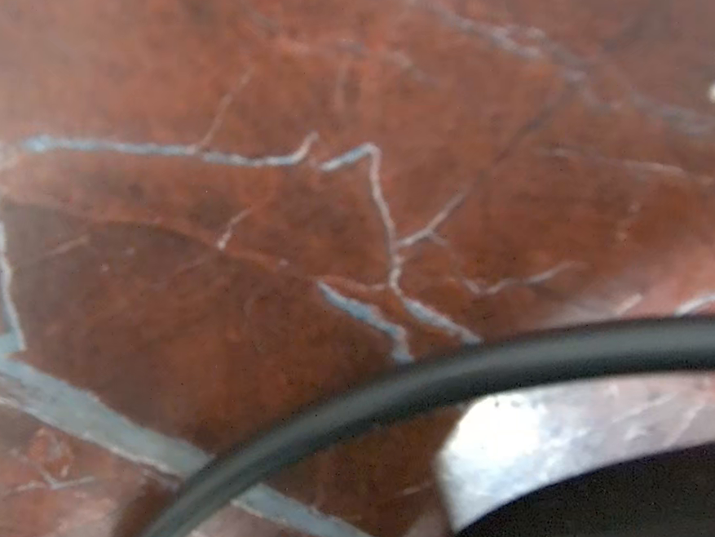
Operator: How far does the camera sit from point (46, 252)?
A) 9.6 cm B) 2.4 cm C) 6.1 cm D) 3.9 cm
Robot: C) 6.1 cm
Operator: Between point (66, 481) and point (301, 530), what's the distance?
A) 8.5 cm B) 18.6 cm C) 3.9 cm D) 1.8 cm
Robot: C) 3.9 cm
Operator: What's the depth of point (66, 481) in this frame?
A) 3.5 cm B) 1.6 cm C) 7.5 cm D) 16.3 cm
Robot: C) 7.5 cm
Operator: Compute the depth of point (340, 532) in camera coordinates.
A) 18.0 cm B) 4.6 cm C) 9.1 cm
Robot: C) 9.1 cm
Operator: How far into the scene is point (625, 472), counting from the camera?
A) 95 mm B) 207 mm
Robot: A) 95 mm
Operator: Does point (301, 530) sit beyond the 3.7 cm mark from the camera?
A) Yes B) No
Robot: A) Yes
